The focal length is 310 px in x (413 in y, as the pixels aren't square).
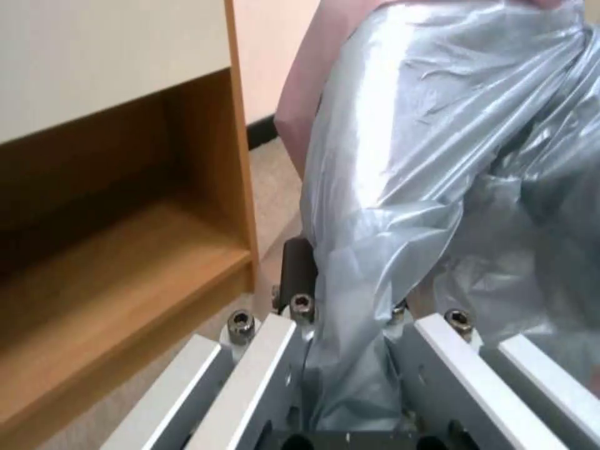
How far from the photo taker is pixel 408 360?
0.09 m

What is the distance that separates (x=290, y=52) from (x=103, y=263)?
0.54 m

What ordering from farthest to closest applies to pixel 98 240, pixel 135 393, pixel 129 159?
1. pixel 129 159
2. pixel 98 240
3. pixel 135 393

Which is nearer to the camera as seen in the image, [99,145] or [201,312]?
[201,312]

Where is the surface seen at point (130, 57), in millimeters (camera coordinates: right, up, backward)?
(-145, 108, -259)

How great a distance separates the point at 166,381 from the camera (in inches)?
3.10

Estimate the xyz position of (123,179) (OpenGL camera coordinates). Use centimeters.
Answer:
(-34.5, 6.7, -59.4)

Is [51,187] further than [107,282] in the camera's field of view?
Yes

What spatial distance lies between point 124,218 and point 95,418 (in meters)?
0.24

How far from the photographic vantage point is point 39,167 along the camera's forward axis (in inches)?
19.91

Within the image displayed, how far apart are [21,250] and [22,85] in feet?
1.23

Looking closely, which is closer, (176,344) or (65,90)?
(65,90)

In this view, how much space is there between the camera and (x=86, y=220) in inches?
20.75

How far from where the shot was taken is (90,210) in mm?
543

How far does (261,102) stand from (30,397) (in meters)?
0.58

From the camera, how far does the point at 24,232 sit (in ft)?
1.68

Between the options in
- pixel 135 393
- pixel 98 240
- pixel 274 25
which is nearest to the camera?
pixel 135 393

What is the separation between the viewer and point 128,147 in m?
0.58

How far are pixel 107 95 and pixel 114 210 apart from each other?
0.34 metres

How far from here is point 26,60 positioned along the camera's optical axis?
8.55 inches

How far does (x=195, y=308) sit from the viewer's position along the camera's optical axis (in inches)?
17.34

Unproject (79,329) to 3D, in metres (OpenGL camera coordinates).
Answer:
(-0.285, -0.100, -0.391)

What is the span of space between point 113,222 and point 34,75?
334 millimetres
